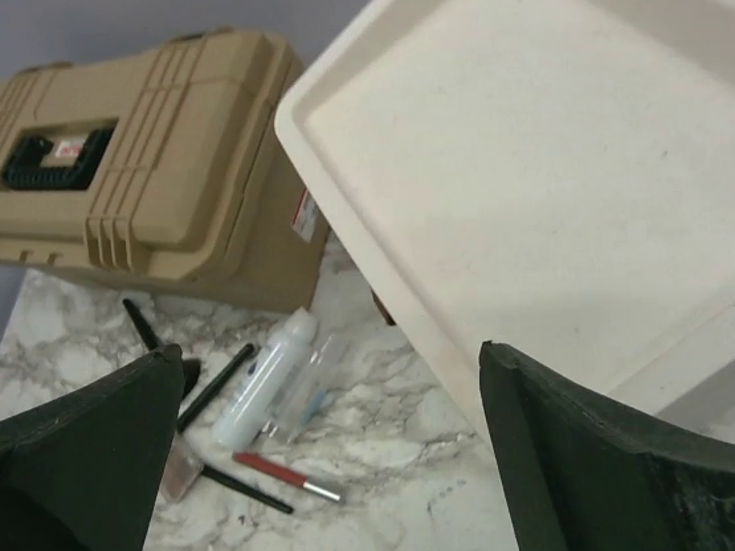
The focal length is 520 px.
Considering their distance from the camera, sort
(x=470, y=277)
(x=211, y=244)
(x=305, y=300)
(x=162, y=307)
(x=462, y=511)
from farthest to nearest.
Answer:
(x=162, y=307) > (x=305, y=300) > (x=462, y=511) > (x=211, y=244) > (x=470, y=277)

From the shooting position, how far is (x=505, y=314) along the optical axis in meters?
0.233

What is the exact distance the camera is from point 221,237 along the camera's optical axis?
0.408 meters

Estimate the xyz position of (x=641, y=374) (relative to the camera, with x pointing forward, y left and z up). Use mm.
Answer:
(196, -103, -37)

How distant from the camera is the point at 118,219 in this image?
0.414m

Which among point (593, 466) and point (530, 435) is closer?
point (593, 466)

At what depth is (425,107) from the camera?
29.7 cm

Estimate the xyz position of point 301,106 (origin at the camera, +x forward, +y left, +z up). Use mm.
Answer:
(331, 42, 107)

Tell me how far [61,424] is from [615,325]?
0.651 ft

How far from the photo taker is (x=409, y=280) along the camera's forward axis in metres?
0.258

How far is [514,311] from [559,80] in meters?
0.125

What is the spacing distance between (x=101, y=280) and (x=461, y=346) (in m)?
0.565

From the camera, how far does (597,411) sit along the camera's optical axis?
0.092 m

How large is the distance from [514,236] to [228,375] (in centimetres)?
42.0

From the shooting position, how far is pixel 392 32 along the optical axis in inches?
12.73

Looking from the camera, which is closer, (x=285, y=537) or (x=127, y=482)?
(x=127, y=482)

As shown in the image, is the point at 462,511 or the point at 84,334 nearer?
the point at 462,511

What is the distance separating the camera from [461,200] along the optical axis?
0.264 meters

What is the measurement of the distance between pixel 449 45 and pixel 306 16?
12.35 inches

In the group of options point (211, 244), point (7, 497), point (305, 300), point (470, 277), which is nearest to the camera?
point (7, 497)

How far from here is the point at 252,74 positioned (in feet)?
1.449

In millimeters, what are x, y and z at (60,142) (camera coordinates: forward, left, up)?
(535, 323, 140)

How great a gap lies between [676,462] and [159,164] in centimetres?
43.3
